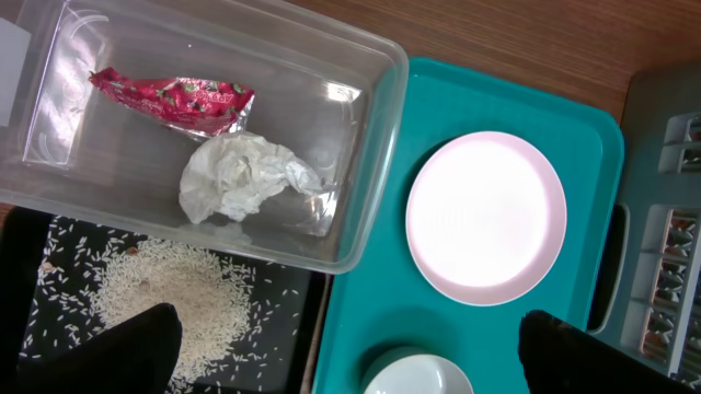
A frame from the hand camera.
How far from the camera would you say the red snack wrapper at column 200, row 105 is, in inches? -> 12.8 in or so.
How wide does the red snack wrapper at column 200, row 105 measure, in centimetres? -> 4.1 cm wide.
